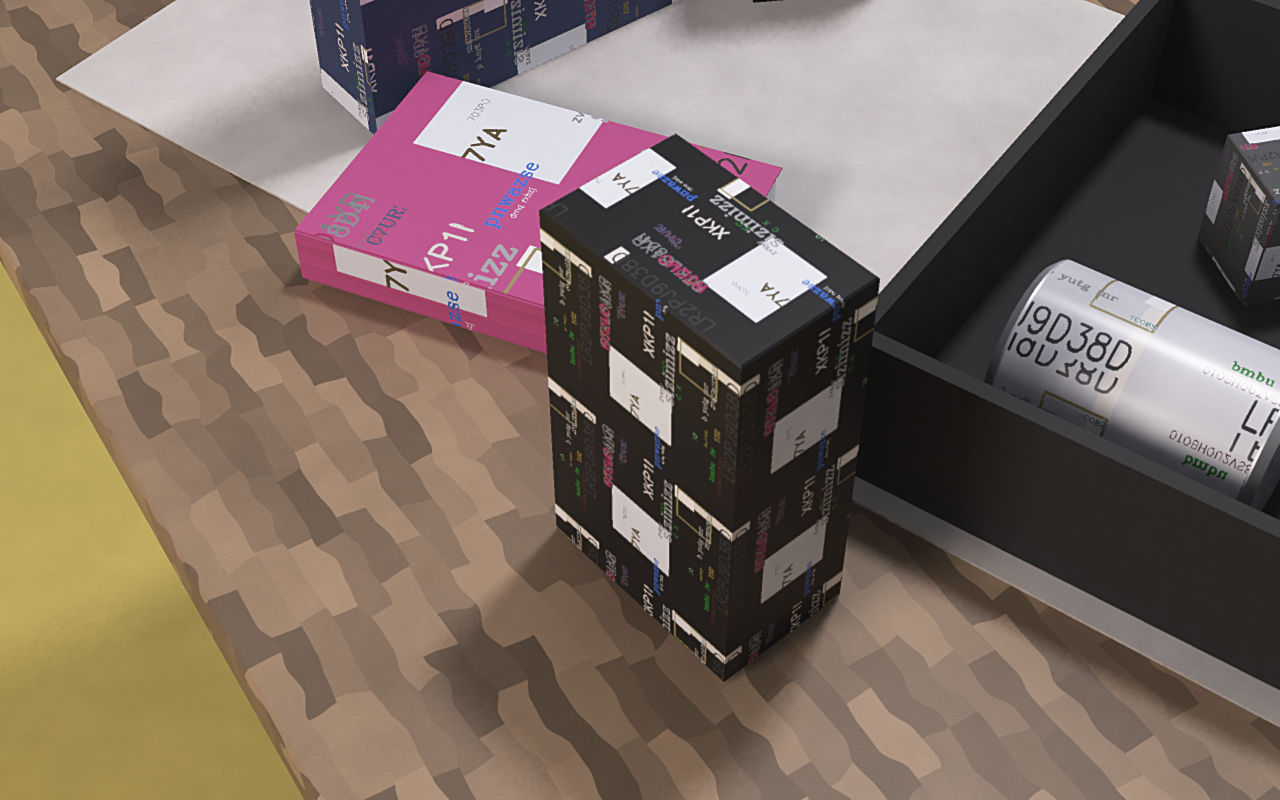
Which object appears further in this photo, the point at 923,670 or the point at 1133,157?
the point at 1133,157

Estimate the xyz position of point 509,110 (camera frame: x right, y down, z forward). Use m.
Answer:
(-0.061, -0.136, 0.864)

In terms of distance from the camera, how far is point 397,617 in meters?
0.700

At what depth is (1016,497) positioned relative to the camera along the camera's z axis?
69.6cm

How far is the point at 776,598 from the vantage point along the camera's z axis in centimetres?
66.9

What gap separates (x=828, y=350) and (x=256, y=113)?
42.4cm

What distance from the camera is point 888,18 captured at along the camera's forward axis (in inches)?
37.81

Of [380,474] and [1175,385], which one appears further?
[380,474]

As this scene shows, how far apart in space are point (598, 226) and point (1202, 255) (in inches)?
13.91

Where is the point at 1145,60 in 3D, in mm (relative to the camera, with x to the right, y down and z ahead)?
(238, -160, 869)

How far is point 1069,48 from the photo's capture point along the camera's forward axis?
942 mm

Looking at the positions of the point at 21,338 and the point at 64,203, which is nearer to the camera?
the point at 64,203

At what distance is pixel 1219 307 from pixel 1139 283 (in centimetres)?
3.6

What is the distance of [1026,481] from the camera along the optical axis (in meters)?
0.687

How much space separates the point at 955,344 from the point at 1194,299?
0.112m

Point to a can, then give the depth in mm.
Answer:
(1146, 378), 686 mm

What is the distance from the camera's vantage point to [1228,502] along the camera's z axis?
25.17 inches

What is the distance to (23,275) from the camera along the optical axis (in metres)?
0.830
